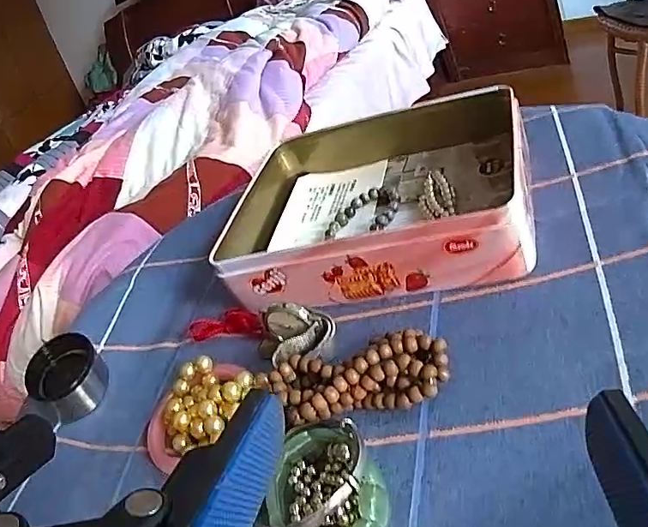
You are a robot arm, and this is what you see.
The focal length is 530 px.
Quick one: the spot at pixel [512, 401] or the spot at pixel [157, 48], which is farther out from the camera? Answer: I'd go with the spot at pixel [157, 48].
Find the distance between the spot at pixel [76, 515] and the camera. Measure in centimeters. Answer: About 27.1 cm from the camera.
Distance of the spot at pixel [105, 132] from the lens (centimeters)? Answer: Close to 116.0 cm.
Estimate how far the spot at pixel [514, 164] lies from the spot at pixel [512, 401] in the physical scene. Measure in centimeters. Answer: My estimate is 13.0 cm.
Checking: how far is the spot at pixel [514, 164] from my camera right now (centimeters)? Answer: Estimated at 27.1 cm.
